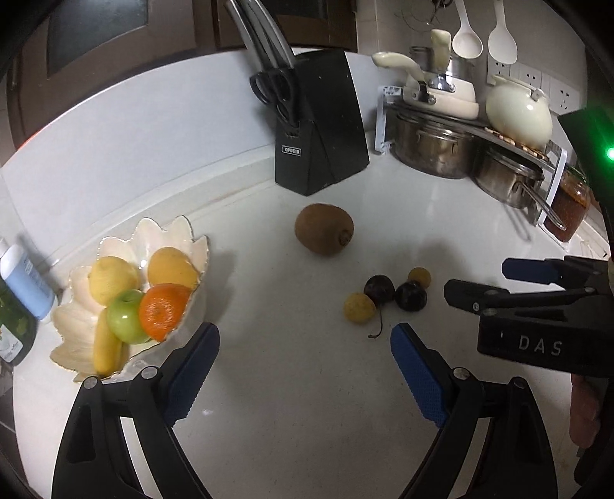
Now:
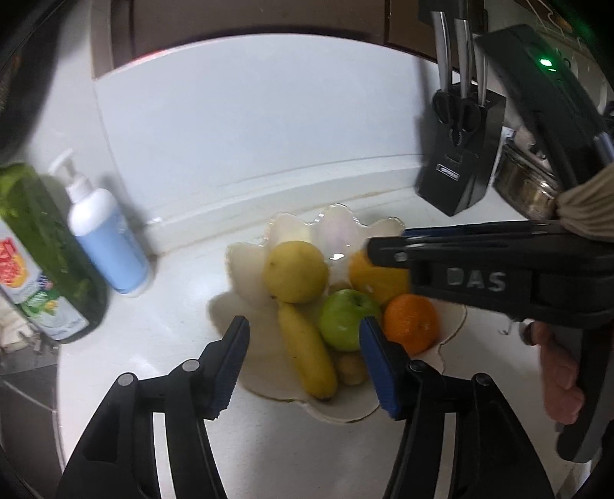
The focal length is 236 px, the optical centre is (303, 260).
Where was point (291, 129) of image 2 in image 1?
[126, 164]
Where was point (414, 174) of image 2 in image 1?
[271, 164]
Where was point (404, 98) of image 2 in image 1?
[232, 94]
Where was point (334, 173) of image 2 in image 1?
[176, 188]
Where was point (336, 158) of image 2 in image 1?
[176, 174]
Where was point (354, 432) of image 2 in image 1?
hidden
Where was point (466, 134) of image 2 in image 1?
[287, 103]
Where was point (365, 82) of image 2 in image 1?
[182, 97]
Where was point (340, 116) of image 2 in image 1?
[166, 137]
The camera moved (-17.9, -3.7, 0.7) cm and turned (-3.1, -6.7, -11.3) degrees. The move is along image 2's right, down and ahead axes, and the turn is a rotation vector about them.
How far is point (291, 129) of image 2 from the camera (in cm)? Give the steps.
In image 1: (126, 164)
Lens distortion: too large to triangulate
Estimated depth ≈ 26.2 cm
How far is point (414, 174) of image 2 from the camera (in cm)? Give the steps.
In image 1: (271, 164)
Lens distortion: too large to triangulate
Estimated depth ≈ 37.9 cm
